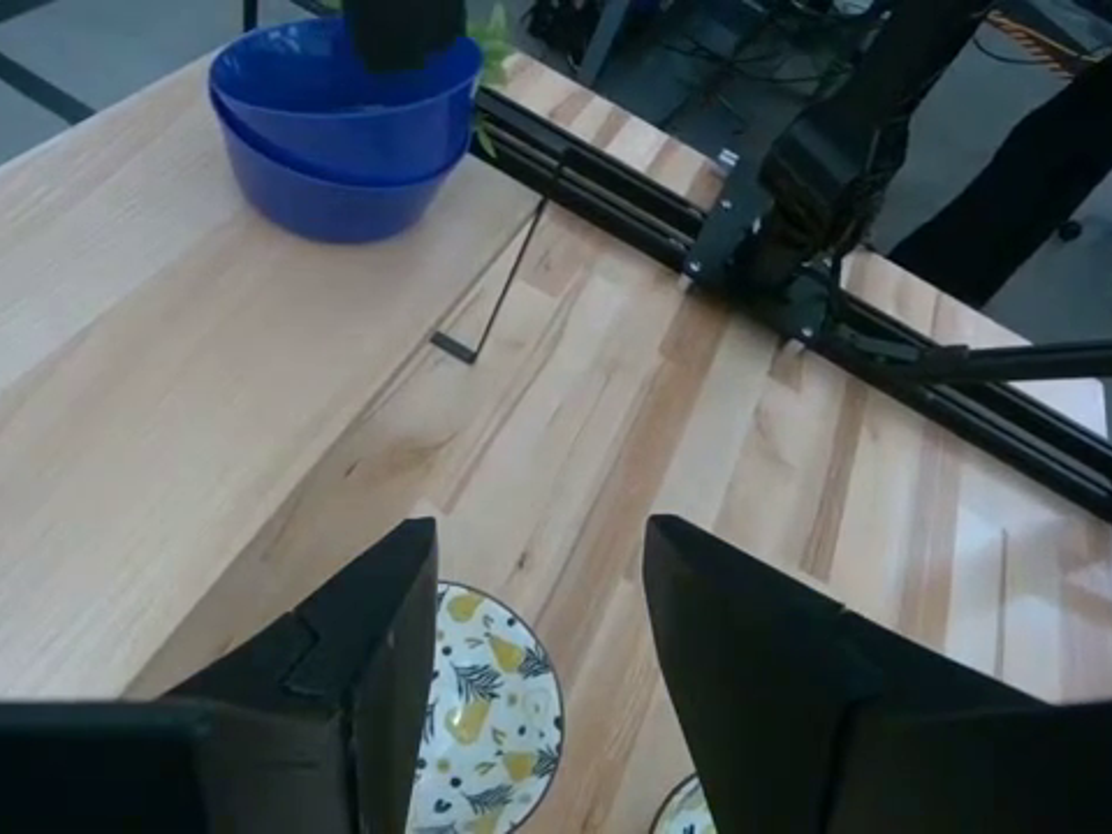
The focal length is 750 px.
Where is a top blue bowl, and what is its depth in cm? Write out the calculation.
Position in the image: (369, 128)
Edges: (208, 81), (470, 119)
Span in pixels = √((470 − 208)² + (119 − 81)²) = 265 px
True span ≈ 11.5 cm
Distance from the camera = focal length × true span / span in pixels = 750 × 11.5 / 265 = 32.5 cm
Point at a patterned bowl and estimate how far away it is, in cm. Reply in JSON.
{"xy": [492, 717], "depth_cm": 38.4}
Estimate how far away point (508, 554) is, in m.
0.462
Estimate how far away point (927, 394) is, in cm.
63.8
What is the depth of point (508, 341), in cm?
56.2
